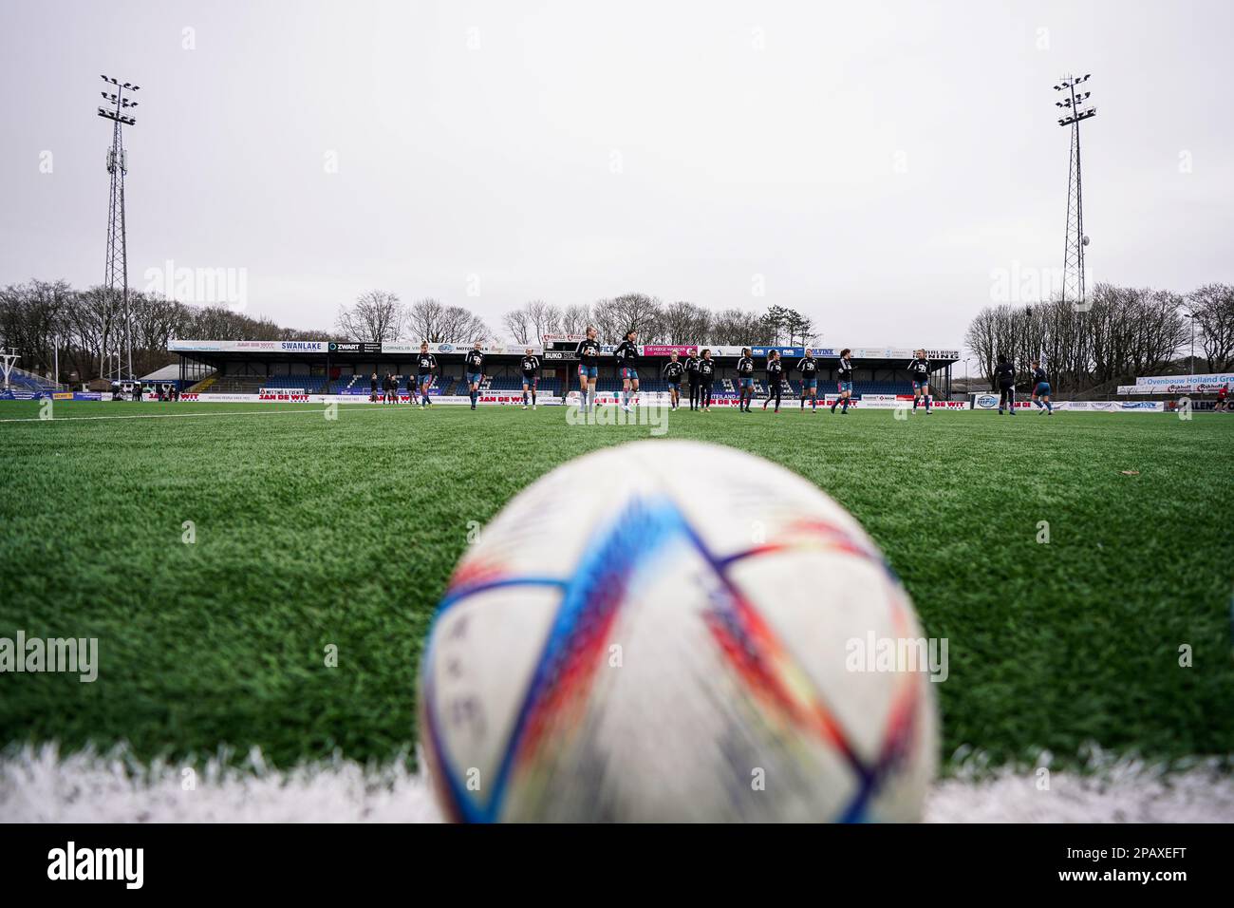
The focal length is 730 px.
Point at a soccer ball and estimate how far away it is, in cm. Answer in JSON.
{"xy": [675, 652], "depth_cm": 31.0}
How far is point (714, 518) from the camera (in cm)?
31.7
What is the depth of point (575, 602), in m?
0.313
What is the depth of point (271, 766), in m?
0.327
